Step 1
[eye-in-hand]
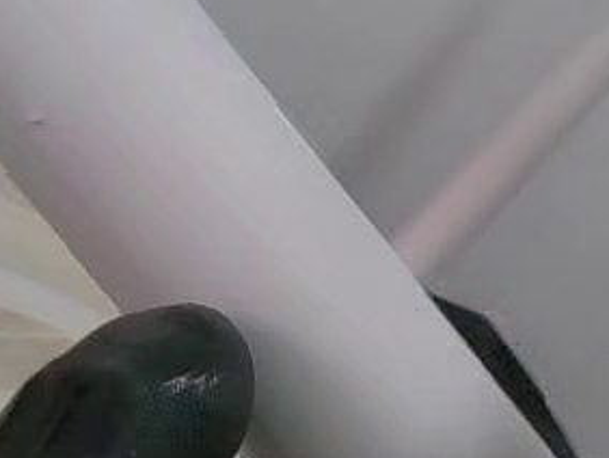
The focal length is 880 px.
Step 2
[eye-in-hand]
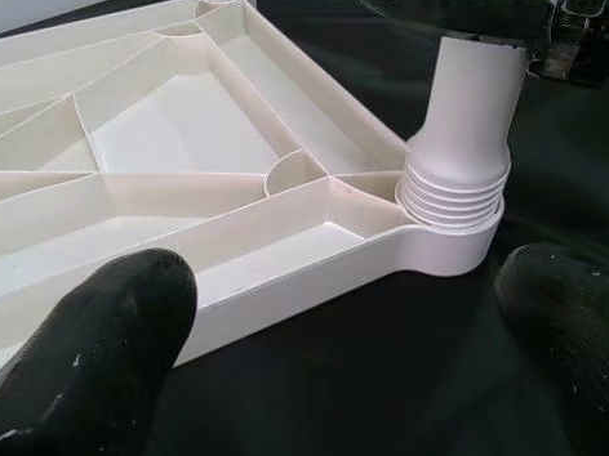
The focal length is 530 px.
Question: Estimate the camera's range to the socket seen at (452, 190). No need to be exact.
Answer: about 221 mm

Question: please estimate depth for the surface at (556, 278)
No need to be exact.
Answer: about 78 mm

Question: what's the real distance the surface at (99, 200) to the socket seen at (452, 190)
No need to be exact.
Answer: about 172 mm

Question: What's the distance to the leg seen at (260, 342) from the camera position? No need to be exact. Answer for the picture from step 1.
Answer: about 101 mm

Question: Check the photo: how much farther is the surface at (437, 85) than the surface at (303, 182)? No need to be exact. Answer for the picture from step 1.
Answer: about 428 mm

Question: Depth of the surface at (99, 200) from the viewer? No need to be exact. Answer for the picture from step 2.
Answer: about 266 mm

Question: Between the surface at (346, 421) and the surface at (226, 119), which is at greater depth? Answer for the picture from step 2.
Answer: the surface at (226, 119)

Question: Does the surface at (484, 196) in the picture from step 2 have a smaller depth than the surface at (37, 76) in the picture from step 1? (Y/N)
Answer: N

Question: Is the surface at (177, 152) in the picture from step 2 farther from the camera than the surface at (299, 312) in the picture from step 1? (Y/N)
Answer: Y

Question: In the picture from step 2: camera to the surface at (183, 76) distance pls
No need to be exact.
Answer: about 367 mm

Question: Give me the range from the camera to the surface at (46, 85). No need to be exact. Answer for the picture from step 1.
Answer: about 109 mm

